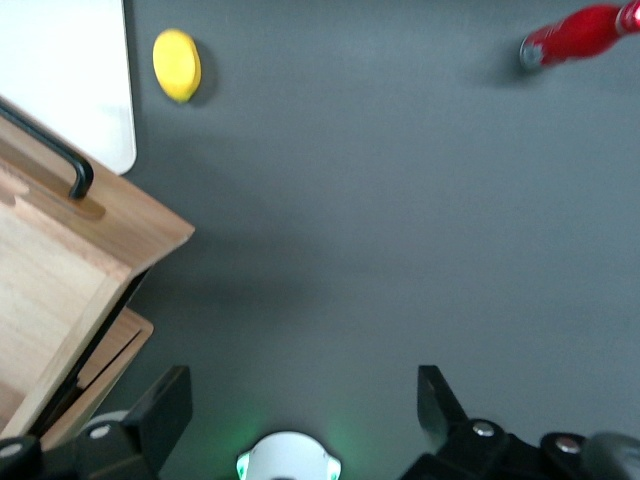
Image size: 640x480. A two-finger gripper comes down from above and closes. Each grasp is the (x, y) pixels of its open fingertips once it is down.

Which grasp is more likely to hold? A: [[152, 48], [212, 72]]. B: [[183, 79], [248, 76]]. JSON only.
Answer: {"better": "A", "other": "finger_hits_object"}

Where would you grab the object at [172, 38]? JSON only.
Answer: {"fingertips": [[176, 103], [183, 31]]}

